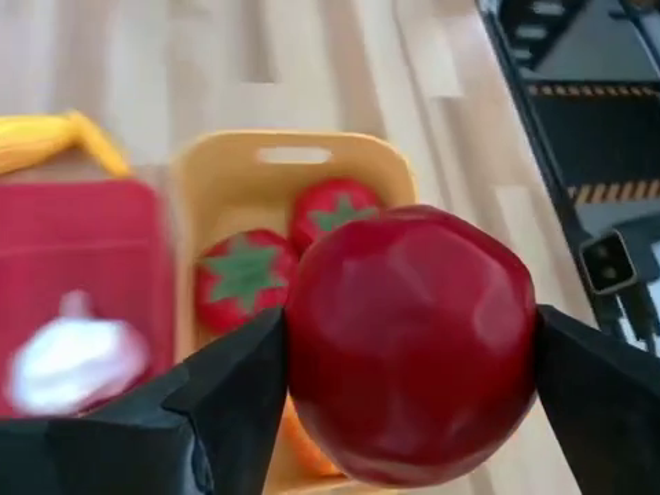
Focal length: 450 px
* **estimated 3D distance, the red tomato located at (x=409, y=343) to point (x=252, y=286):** 6.9 inches
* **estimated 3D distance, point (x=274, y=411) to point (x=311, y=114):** 12.6 inches
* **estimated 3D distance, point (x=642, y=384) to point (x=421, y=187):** 12.2 inches
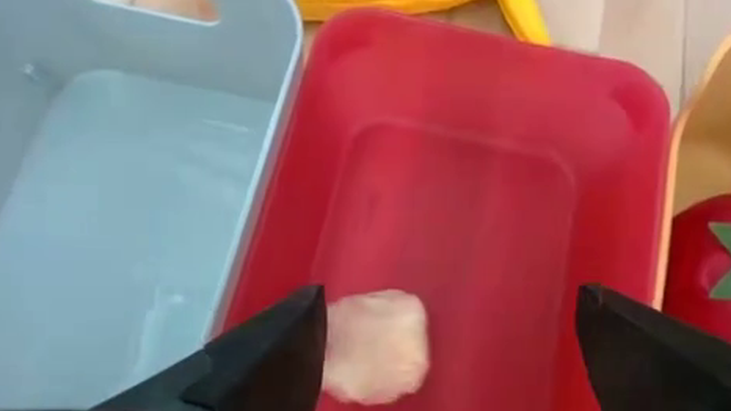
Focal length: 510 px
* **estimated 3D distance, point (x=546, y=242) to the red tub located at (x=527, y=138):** 1.9 inches
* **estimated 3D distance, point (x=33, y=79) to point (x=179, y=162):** 2.8 inches
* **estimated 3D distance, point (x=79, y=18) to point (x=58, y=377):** 5.7 inches
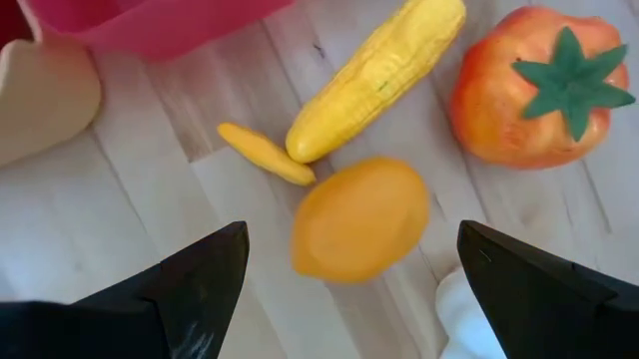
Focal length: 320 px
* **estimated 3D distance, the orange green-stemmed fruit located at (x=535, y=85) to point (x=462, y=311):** 4.6 inches
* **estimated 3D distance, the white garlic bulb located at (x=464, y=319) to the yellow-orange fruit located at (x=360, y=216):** 3.2 inches
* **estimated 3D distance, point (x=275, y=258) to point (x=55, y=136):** 5.3 inches
